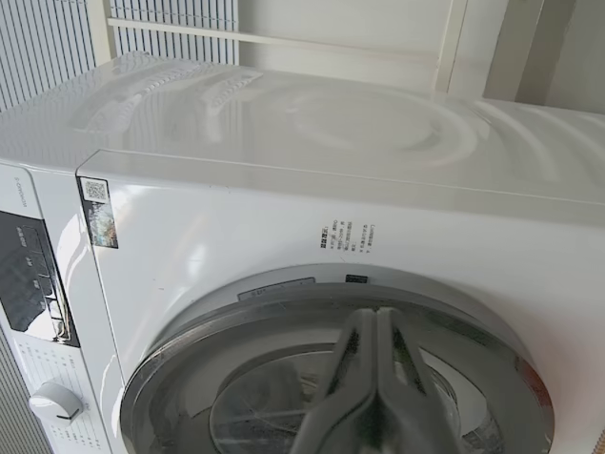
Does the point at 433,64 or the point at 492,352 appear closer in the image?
the point at 492,352

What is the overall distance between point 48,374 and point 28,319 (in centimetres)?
8.3

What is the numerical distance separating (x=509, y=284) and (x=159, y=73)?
0.568 metres

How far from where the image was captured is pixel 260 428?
54.7cm

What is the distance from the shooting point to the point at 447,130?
59.4cm

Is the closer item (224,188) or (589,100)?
(224,188)

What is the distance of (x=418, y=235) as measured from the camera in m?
0.417

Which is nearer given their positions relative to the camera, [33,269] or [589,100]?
[33,269]

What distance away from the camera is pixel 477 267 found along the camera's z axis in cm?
42.0

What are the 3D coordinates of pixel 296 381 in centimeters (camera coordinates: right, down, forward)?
(-0.9, 16.9, 50.2)

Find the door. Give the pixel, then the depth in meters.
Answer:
(261, 414), 0.534 meters

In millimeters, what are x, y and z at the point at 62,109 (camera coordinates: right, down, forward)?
(-271, -131, 584)

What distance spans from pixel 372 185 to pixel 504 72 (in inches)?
36.50

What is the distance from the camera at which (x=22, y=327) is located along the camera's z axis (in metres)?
0.563

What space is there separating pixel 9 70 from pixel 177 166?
1.273 metres

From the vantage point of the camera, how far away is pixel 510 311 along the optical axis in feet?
1.426

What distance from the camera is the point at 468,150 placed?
542 millimetres

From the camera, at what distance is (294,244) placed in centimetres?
43.5
